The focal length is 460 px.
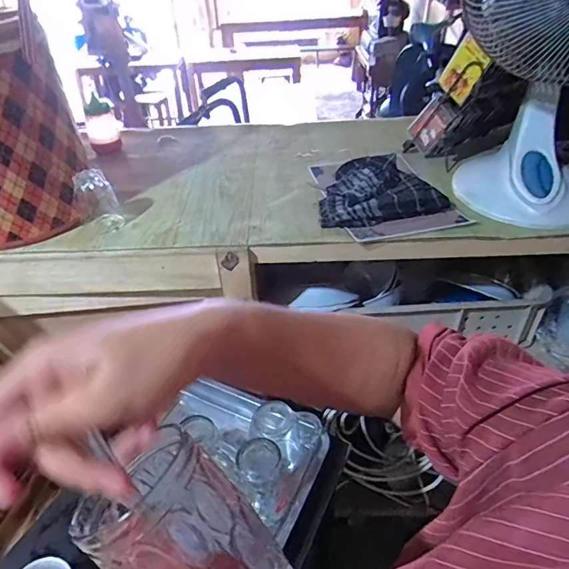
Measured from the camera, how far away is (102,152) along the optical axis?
1080 millimetres

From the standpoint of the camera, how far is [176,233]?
2.567 ft

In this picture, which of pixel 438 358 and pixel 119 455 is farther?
pixel 438 358

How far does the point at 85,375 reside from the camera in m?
0.22

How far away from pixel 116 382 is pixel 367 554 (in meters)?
1.45

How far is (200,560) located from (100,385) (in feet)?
0.34

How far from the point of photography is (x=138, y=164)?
1066 millimetres

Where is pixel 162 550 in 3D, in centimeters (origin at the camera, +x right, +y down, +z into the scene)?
(-5.9, 13.0, 22.2)

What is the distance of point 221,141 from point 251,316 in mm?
899

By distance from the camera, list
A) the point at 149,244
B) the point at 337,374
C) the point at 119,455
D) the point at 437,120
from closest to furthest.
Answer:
1. the point at 119,455
2. the point at 337,374
3. the point at 149,244
4. the point at 437,120

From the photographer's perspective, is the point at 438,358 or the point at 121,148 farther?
the point at 121,148

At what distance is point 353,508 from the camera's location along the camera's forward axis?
4.568 feet

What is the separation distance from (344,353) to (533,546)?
16.2 cm

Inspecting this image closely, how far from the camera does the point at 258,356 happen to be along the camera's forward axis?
11.77 inches

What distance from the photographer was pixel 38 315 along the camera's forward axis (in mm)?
849

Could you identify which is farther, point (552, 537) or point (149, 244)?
point (149, 244)

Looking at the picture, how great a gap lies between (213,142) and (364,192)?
459 millimetres

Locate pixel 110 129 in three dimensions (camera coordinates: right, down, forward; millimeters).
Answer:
(-423, -376, 1104)

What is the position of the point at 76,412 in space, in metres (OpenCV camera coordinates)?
(-0.098, 0.061, 0.215)

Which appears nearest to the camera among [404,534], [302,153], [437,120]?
[437,120]

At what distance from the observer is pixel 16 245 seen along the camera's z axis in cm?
76.3

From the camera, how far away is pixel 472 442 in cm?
32.2

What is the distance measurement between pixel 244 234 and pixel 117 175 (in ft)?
1.49
